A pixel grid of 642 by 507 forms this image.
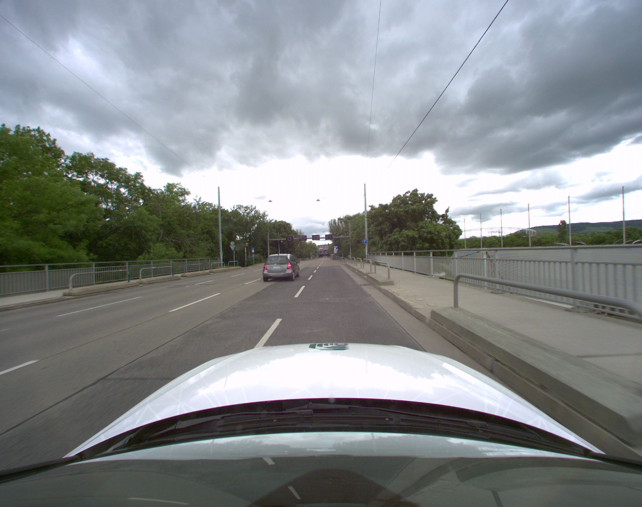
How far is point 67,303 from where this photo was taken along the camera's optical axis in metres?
9.12

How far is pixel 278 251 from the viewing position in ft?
243

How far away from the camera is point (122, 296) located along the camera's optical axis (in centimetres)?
1028

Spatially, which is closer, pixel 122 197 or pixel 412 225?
pixel 412 225

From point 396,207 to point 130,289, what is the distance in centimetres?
2152

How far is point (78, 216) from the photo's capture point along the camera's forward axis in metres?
14.8

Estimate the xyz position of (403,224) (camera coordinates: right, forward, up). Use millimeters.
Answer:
(9094, 28181, 3138)

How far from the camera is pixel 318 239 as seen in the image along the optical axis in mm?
57945

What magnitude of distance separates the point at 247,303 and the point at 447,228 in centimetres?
2098

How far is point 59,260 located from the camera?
13.4 meters

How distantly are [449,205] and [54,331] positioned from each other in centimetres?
2597

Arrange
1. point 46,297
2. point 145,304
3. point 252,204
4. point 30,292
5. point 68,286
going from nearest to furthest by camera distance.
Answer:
1. point 145,304
2. point 46,297
3. point 30,292
4. point 68,286
5. point 252,204

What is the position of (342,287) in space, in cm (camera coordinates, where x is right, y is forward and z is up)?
(74, 1053, -154)

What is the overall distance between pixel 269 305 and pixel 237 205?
178ft

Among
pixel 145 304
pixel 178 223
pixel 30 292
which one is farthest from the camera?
pixel 178 223

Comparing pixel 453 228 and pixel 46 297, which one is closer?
pixel 46 297

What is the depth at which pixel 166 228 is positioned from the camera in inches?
1073

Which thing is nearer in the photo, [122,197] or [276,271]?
[276,271]

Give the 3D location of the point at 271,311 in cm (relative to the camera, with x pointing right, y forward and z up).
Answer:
(-143, 640, -156)

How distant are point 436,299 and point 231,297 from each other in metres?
6.74

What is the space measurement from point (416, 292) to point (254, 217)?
169ft

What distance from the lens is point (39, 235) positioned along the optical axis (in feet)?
52.3

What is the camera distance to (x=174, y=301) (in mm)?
8277
